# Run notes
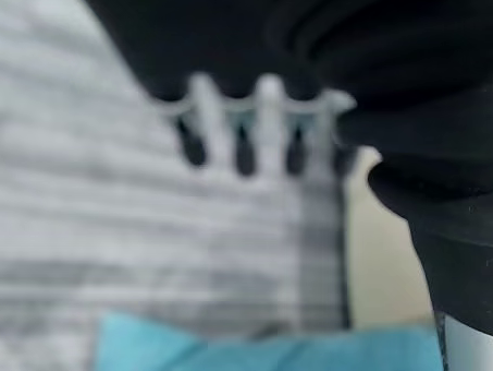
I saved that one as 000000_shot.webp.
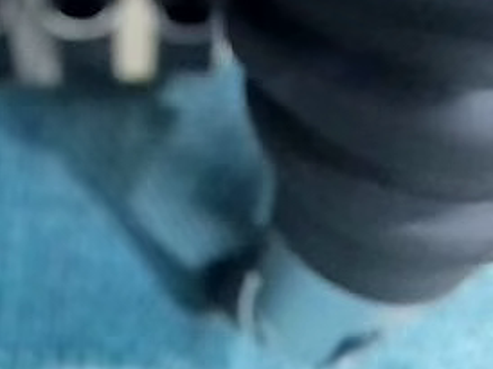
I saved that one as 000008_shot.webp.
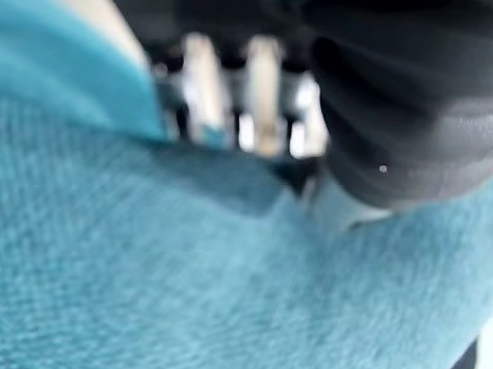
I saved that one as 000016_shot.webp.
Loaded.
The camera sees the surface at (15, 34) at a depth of 12 cm.
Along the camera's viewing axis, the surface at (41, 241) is 8 cm out.
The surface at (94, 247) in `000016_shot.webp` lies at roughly 8 cm from the camera.
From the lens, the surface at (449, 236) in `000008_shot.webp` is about 9 cm away.
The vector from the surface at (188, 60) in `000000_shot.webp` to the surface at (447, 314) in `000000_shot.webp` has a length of 10 cm.
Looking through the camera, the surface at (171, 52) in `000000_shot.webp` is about 9 cm away.
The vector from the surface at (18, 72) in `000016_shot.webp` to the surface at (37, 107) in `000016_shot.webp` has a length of 2 cm.
